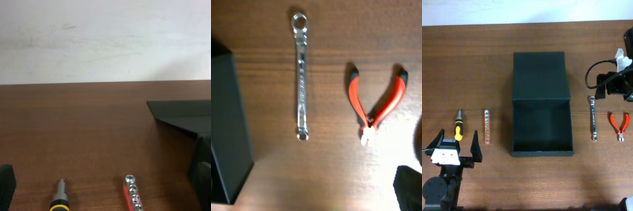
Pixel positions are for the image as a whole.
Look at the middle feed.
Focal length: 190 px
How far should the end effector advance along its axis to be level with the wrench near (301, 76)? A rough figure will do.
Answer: 163 millimetres
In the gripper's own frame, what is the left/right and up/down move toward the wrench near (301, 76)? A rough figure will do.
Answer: left 2 millimetres and up 4 millimetres
